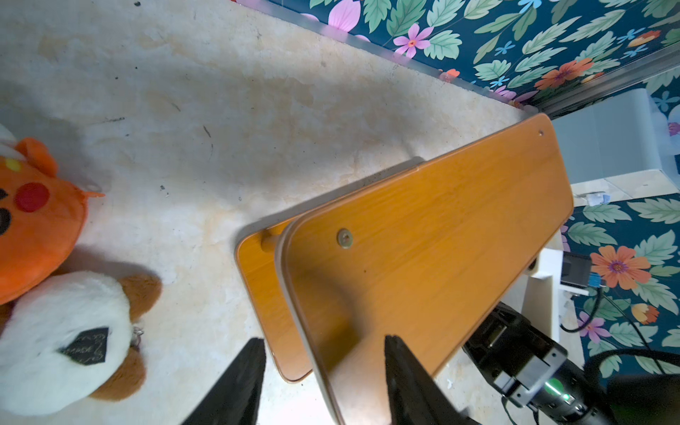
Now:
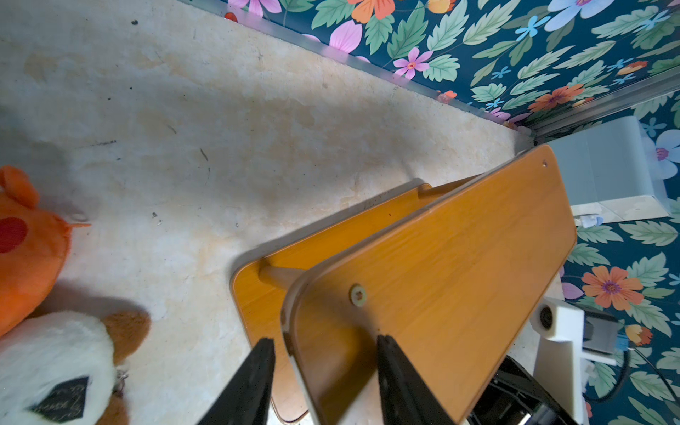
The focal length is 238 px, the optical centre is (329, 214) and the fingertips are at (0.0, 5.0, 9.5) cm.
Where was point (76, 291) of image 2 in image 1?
[94, 255]
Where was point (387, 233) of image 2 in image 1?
[374, 186]
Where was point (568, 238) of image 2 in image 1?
[564, 205]
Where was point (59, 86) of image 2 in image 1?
[70, 65]
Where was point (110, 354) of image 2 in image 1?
[127, 310]
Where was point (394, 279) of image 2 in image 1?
[380, 228]
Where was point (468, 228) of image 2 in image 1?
[456, 188]
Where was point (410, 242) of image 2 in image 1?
[397, 196]
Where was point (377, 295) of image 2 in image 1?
[363, 241]
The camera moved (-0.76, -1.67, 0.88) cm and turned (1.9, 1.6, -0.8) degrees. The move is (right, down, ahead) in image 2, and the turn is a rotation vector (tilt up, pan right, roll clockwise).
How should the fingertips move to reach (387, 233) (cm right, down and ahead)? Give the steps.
In image 1: (374, 186)
Lens distortion: small
With the camera's turn undone = (374, 186) rotated by (-1.9, -1.6, 0.8) degrees = (367, 195)
Parallax in y = 195 - 233 = -38 px
Pixels from centre = 195 - 214 = -19 px
Depth = (focal length * move down - pixels from centre * move ahead) / parallax = (238 * (-1.67) - (-19) * 0.88) / (-38) = (-397.46 - (-16.72)) / (-38) = -380.74 / (-38) = 10.0 cm
Right of the camera = (x - centre x) * depth / focal length = (387 - 329) * 10.0 / 238 = 2.4 cm
Down from the camera = (y - centre y) * depth / focal length = (233 - 214) * 10.0 / 238 = 0.8 cm
Offset = (right, down, depth) - fingertips = (2.4, 0.8, 10.0) - (0.0, 5.0, 9.5) = (2.4, -4.2, 0.5) cm
Between the fingers? no
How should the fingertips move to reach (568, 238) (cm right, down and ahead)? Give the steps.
In image 1: (564, 205)
Lens distortion: small, but non-square pixels can throw off triangulation
Estimated depth ~ 22.0 cm
Right of the camera ~ 22.3 cm
Down from the camera ~ 2.1 cm
Offset = (right, down, depth) - fingertips = (22.3, 2.1, 22.0) - (0.0, 5.0, 9.5) = (22.3, -2.9, 12.5) cm
Between the fingers? no
